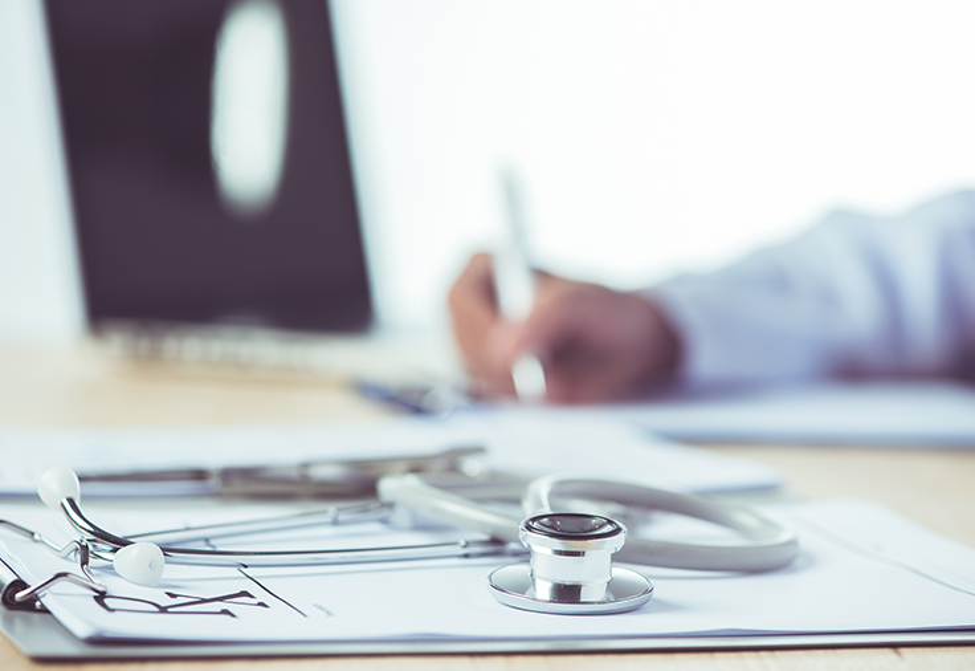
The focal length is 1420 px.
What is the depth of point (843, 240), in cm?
82.9
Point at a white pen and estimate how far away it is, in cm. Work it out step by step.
Position in the image: (518, 289)
Opposite edges: (505, 170), (529, 401)
Apparent span = √((529 - 505)² + (401 - 170)²) = 232 px
Real span ≈ 12.8 cm
Depth = focal length × real span / apparent span = 1420 × 12.8 / 232 = 78.3 cm
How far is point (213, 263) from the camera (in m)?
0.980
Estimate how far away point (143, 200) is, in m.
0.949
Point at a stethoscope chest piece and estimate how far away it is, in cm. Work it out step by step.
Position in the image: (571, 568)
Opposite edges: (493, 572), (652, 584)
Apparent span = √((652 - 493)² + (584 - 572)²) = 159 px
Real span ≈ 4.3 cm
Depth = focal length × real span / apparent span = 1420 × 4.3 / 159 = 38.4 cm
